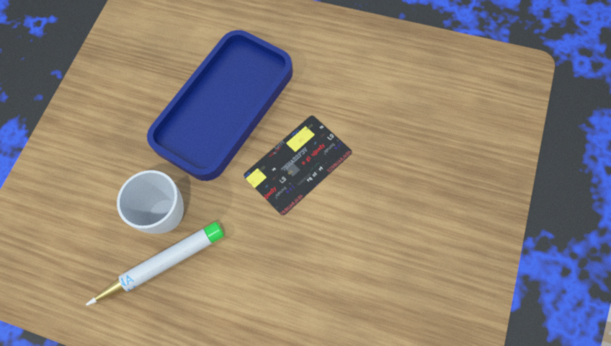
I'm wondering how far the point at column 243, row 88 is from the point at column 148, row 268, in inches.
7

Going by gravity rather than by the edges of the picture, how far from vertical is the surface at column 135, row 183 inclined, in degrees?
3

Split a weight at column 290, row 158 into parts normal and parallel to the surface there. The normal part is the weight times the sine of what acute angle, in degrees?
90

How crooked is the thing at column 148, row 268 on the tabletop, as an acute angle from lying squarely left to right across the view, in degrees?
30

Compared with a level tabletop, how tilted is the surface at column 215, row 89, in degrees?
0

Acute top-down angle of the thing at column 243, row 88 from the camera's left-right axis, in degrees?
57

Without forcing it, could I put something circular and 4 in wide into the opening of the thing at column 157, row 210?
Nope

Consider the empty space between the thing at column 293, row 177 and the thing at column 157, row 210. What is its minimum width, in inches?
2

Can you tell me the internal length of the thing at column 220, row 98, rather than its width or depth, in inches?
5

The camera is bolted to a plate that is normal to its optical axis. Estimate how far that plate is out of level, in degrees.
22

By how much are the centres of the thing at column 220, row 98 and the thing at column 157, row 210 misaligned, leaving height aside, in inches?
5

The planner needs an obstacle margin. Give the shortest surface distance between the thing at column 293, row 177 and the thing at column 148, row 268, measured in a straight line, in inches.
2

